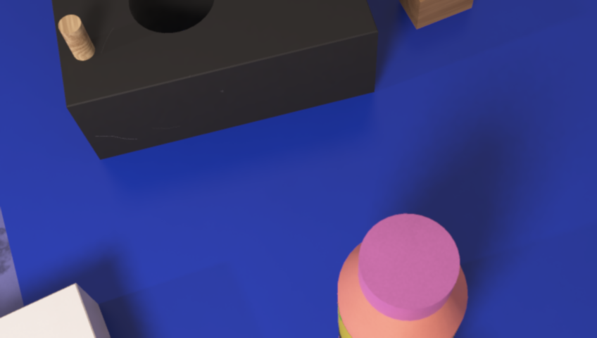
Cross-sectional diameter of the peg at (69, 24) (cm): 1
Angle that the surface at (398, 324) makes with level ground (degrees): 67
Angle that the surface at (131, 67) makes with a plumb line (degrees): 90
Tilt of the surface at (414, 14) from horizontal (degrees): 90
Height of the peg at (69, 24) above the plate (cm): 2
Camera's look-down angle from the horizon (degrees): 64
